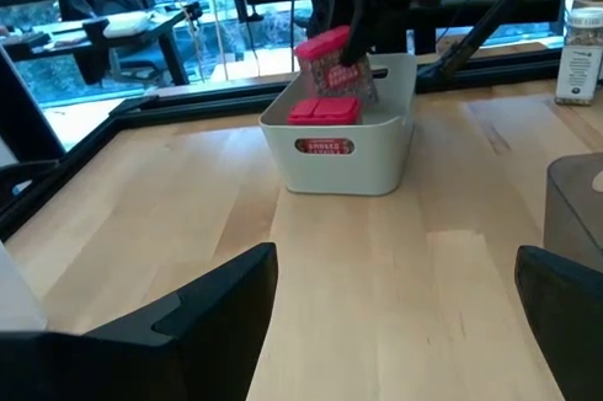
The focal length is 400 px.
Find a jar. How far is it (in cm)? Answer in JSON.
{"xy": [588, 21], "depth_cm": 44.6}
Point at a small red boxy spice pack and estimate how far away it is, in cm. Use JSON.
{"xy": [335, 80], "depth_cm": 40.1}
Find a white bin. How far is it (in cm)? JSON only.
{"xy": [362, 172], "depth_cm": 36.8}
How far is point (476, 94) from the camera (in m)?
0.559
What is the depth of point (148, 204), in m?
0.430
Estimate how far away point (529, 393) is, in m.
0.223
